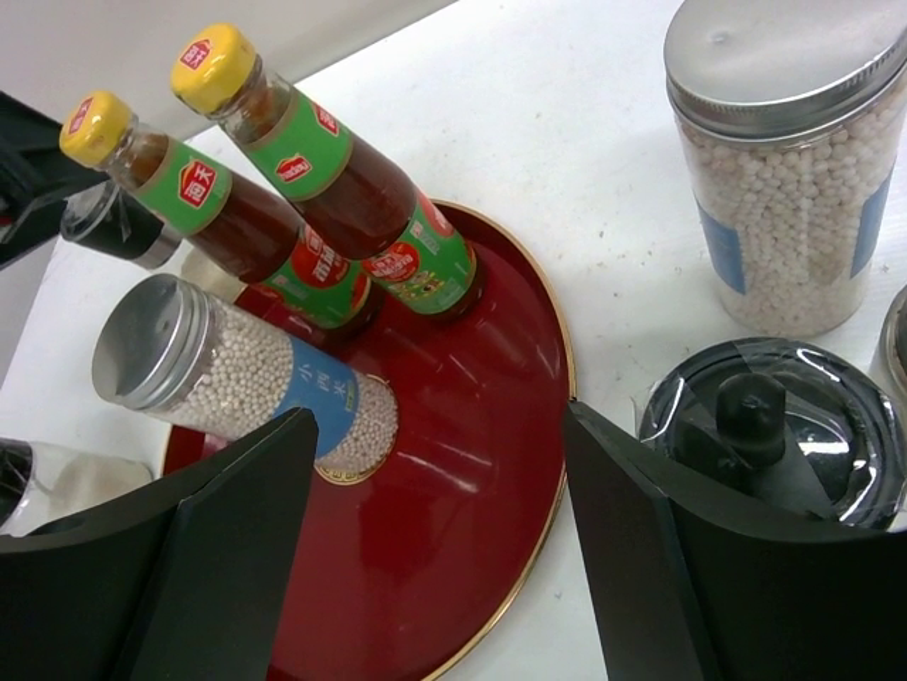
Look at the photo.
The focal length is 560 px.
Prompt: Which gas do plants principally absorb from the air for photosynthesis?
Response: Plants principally absorb carbon dioxide for photosynthesis.

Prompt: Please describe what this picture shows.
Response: A dark gripper is positioned above a round tray holding two sauce bottles and a jar of small pale beads, with further containers standing on the white surface around it.

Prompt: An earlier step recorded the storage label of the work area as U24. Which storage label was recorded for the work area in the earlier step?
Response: The storage label recorded for the work area was U24.

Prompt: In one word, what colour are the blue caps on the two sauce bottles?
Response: Yellow

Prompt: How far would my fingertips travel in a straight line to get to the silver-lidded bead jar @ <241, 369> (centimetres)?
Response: 12.2 cm

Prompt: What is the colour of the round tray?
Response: The round tray is dark red with a gold-coloured rim.

